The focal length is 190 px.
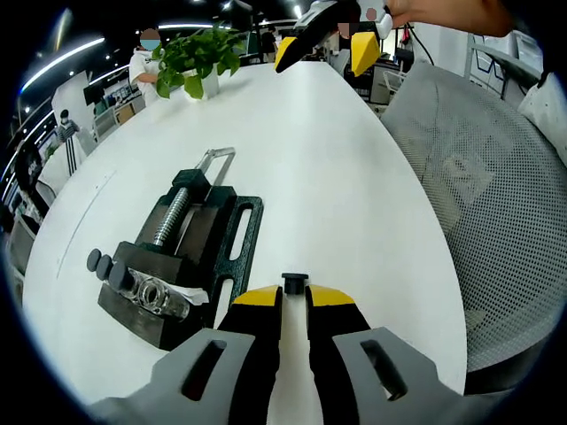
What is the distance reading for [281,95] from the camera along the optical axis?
0.46m

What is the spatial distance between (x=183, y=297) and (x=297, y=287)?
74mm

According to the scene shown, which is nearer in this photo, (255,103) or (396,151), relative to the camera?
(396,151)

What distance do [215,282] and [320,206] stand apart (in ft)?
0.38

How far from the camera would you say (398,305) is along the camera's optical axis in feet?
0.35

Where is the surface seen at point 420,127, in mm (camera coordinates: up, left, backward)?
(122, -203, -222)

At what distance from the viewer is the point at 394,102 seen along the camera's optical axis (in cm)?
28.4

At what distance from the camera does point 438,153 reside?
0.19m

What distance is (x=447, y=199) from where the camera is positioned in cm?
16.6

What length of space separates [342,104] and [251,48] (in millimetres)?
1773

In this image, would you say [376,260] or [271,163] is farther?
[271,163]

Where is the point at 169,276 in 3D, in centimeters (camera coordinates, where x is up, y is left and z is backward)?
(-4.2, 7.2, -8.9)

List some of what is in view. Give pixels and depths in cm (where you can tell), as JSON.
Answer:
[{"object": "small dark grey rubber stopper", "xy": [294, 282], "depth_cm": 11.8}, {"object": "dark grey metal bench vise", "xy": [181, 253]}]

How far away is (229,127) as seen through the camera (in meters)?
0.32

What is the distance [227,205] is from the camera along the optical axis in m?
0.16

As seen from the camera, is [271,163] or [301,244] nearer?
[301,244]

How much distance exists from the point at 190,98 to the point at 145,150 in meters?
0.34

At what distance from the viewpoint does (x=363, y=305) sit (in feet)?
0.37
